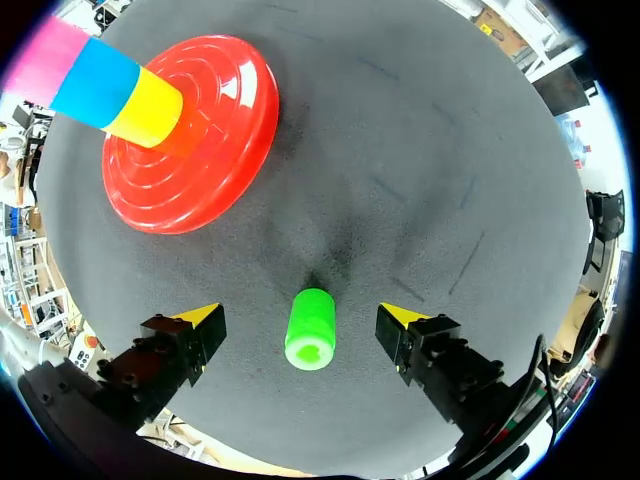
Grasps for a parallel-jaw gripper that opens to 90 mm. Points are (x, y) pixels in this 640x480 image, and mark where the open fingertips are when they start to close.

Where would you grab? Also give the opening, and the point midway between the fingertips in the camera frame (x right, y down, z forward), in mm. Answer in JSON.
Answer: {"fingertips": [[273, 316], [352, 324]], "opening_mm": 46, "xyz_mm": [3, 51, 115]}

